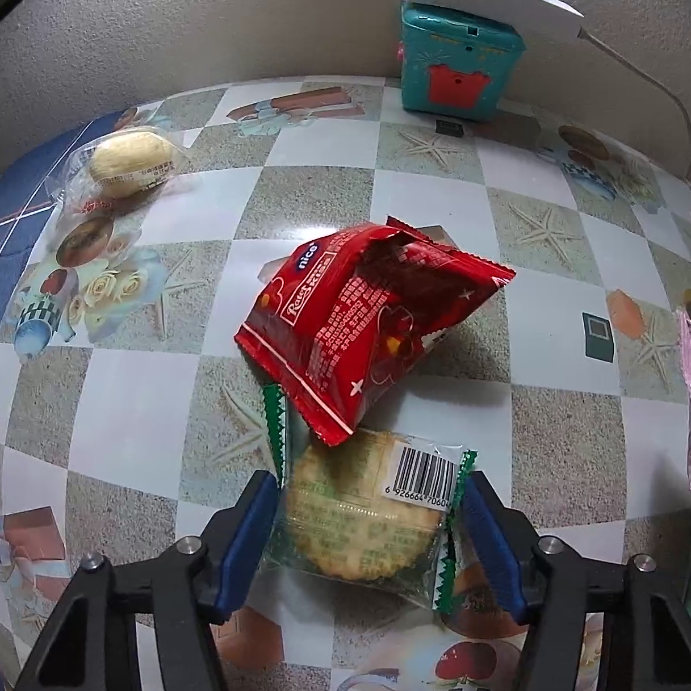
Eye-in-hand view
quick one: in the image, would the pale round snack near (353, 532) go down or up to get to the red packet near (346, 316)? Up
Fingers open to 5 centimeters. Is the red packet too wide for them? Yes
